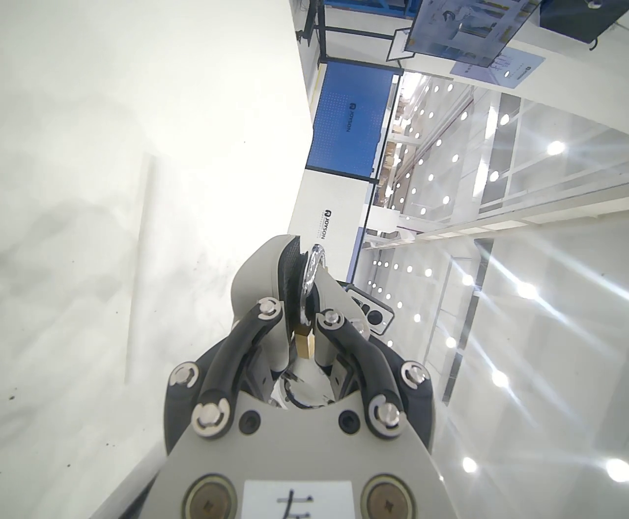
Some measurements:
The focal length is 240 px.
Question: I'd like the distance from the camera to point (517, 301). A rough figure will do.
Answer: 393 cm

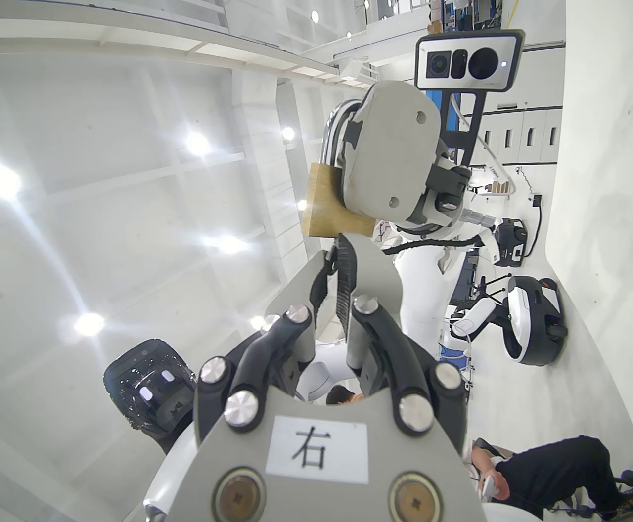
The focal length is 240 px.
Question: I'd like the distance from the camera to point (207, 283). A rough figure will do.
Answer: 396 cm

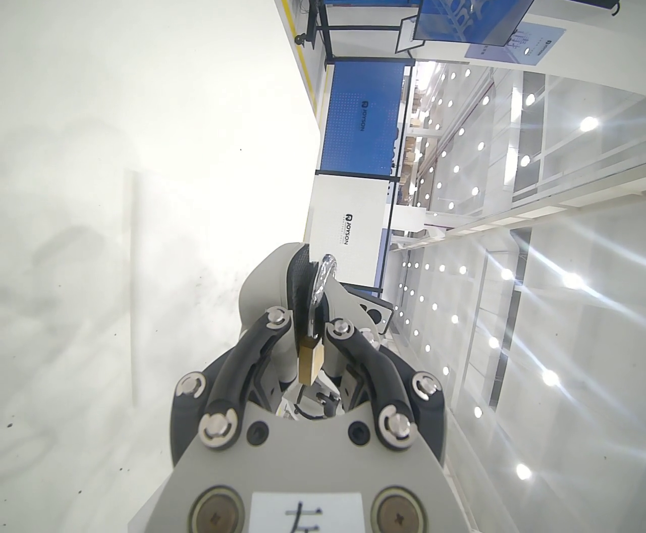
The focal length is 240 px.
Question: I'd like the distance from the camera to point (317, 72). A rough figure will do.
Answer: 263 cm

